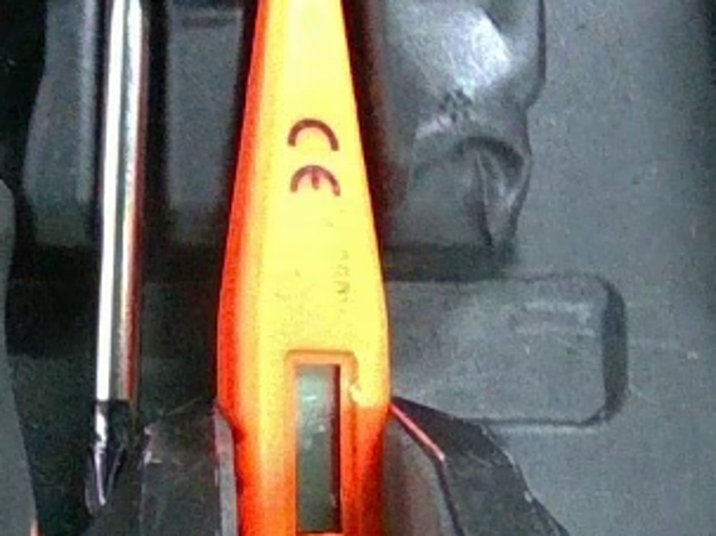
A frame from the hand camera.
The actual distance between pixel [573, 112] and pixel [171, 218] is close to 2 inches.
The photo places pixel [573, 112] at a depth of 5 inches.
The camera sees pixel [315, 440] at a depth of 4 inches.
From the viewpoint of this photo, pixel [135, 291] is 4 inches away.
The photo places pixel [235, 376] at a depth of 4 inches.
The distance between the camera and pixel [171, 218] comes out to 4 inches.
